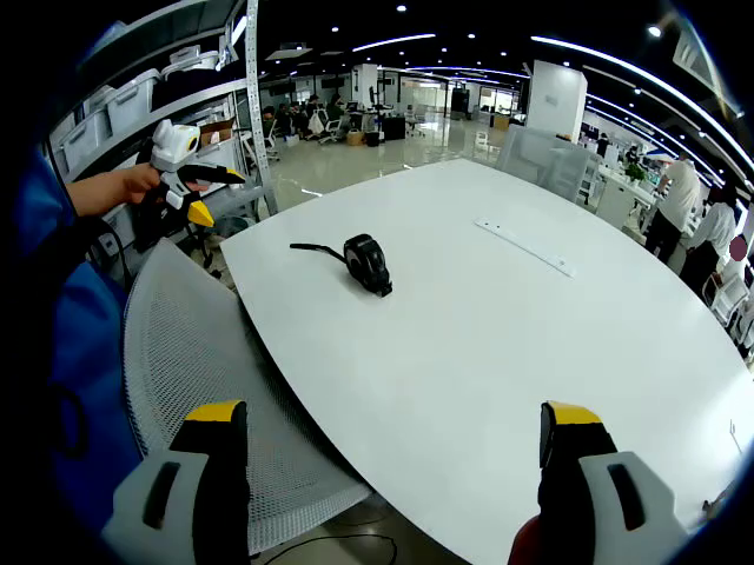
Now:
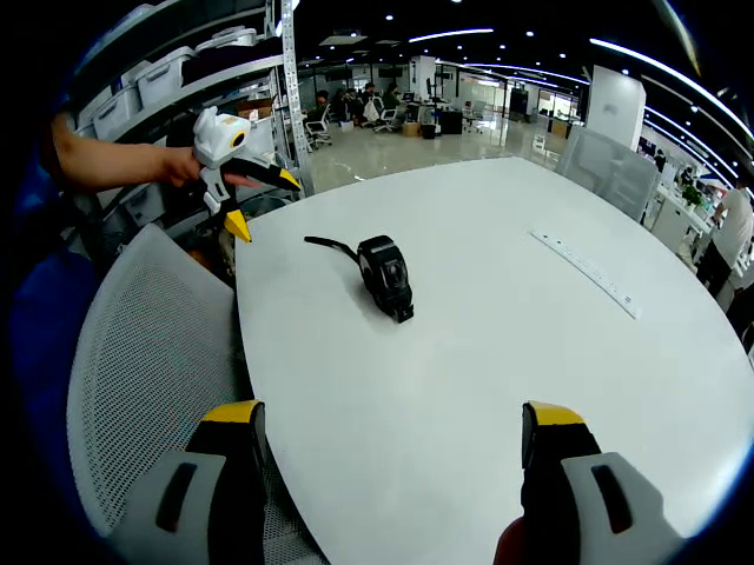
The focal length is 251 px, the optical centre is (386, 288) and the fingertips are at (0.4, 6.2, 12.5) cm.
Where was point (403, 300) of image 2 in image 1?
[383, 280]
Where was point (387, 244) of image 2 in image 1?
[367, 239]
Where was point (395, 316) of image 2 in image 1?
[379, 292]
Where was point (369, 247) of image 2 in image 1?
[355, 243]
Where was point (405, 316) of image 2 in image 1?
[387, 291]
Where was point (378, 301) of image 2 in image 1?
[365, 283]
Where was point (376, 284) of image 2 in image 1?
[363, 270]
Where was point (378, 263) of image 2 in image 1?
[364, 253]
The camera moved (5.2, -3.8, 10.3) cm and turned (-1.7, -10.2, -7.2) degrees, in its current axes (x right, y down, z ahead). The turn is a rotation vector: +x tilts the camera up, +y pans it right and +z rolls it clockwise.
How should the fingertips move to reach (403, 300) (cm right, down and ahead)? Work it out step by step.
Same point in image 1: (383, 280)
Lens distortion: small
With the camera's turn undone = (383, 280) rotated by (1.7, 10.2, 7.2) degrees = (430, 275)
Disparity in x = 430 - 403 = 27 px
Pixels from centre = 430 - 386 = 44 px
Depth = (focal length × move right - pixels from centre × move ahead) / disparity = (251 × 5.2 - 44 × 10.3) / 27 = (1305.2 - 453.2) / 27 = 852 / 27 = 31.6 cm
Right of the camera = (x - centre x) × depth / focal length = (403 - 386) × 31.6 / 251 = 2.1 cm
Down from the camera = (y - centre y) × depth / focal length = (300 - 288) × 31.6 / 251 = 1.5 cm
Offset = (right, down, depth) - fingertips = (2.1, 1.5, 31.6) - (0.4, 6.2, 12.5) = (1.7, -4.7, 19.1) cm
Between the fingers? no
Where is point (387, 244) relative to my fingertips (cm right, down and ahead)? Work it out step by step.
Same point in image 1: (367, 239)
Lens distortion: small
With the camera's turn undone = (367, 239) rotated by (1.7, 10.2, 7.2) degrees = (419, 232)
Disparity in x = 419 - 387 = 32 px
Pixels from centre = 419 - 386 = 33 px
Depth = (focal length × move right - pixels from centre × move ahead) / disparity = (251 × 5.2 - 33 × 10.3) / 32 = (1305.2 - 339.9) / 32 = 965.3 / 32 = 30.2 cm
Right of the camera ≈ 0.0 cm
Down from the camera ≈ -5.5 cm
Offset = (right, down, depth) - fingertips = (0.0, -5.5, 30.2) - (0.4, 6.2, 12.5) = (-0.4, -11.7, 17.7) cm
Between the fingers? no
